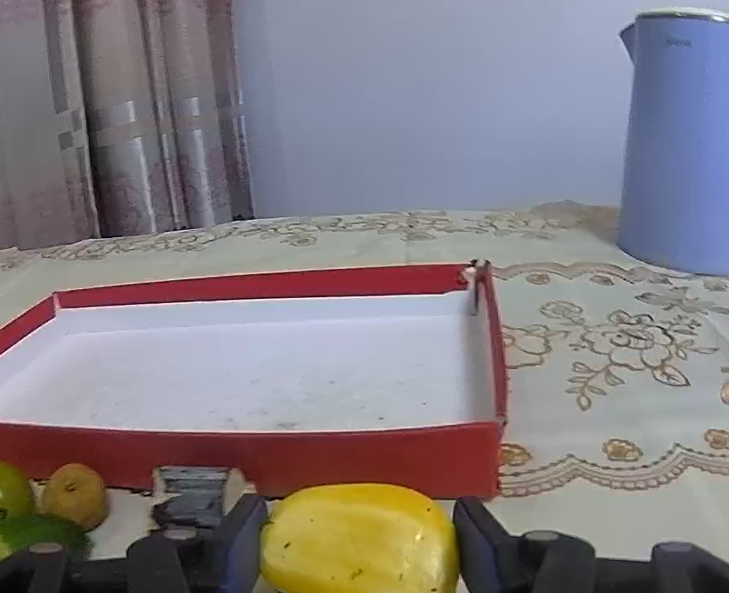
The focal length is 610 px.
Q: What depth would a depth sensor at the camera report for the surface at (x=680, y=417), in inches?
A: 10.6 inches from the camera.
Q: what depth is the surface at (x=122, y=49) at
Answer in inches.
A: Somewhere near 37.4 inches.
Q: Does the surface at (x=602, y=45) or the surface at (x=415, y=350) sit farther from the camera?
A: The surface at (x=602, y=45) lies farther out.
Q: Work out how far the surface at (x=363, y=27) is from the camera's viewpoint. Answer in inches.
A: Roughly 48.2 inches.
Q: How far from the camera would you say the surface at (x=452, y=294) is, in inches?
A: That's 15.5 inches.
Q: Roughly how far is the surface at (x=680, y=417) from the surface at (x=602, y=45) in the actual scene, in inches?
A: About 37.2 inches apart.
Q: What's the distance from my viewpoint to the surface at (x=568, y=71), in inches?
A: Its depth is about 41.5 inches.
